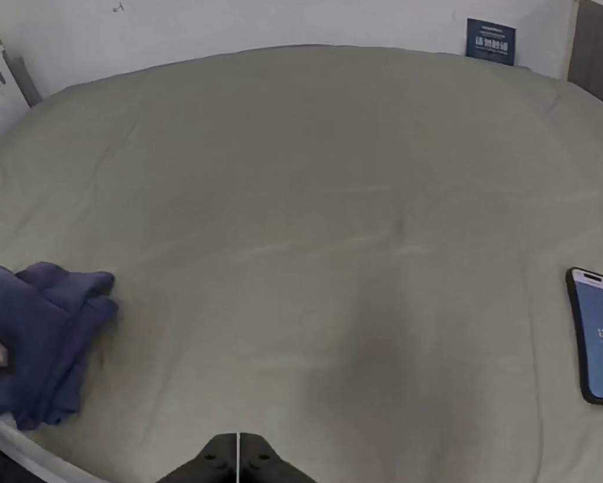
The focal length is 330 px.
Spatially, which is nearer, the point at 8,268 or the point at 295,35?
the point at 8,268

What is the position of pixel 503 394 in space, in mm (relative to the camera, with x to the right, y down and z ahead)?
(177, 118, 231)

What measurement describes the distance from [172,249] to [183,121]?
356 millimetres

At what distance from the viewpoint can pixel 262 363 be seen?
0.26 metres

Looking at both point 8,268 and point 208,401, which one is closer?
point 208,401

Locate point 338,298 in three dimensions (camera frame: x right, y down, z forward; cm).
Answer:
(3.4, 5.2, 30.4)

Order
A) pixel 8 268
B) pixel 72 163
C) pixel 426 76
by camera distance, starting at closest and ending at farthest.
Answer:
pixel 8 268
pixel 72 163
pixel 426 76

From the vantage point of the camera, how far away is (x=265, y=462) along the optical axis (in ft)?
0.25

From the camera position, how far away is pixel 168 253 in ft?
1.17

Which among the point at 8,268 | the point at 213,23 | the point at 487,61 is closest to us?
the point at 8,268

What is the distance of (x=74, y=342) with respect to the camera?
260mm

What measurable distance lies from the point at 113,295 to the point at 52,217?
24.7 centimetres

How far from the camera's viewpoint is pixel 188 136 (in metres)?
0.55

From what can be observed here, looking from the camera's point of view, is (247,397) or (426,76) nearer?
(247,397)

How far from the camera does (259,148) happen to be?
1.618 feet

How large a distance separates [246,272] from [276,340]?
3.28 inches

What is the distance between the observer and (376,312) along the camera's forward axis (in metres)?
0.29

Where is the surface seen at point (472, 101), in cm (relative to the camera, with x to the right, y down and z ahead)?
(35.7, -29.2, 60.4)

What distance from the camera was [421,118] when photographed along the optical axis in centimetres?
53.8

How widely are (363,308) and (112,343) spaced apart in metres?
0.25

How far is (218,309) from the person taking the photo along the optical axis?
0.30 metres

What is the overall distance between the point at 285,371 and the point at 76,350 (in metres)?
0.20

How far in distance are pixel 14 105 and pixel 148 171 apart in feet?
4.19
